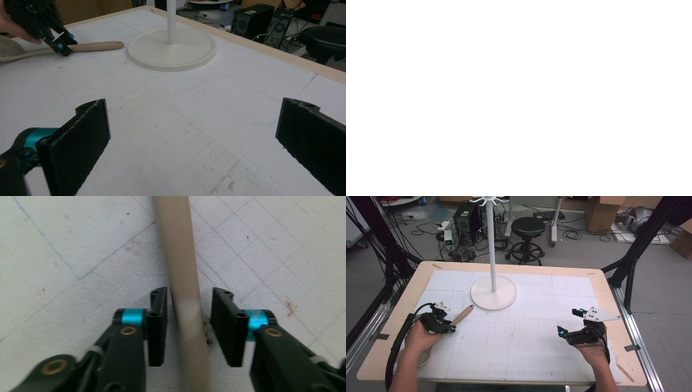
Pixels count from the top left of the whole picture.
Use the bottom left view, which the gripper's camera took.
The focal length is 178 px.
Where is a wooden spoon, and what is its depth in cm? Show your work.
Pixel: (183, 290)
Edges: (171, 295), (200, 291)
Size in pixels = √((200 - 171)² + (295 - 291)²) = 29 px
True size ≈ 1.5 cm
Depth = focal length × true size / size in pixels = 178 × 1.5 / 29 = 9.2 cm
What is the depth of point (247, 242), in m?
0.120
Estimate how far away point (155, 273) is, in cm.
11.5
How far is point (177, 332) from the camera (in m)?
0.098
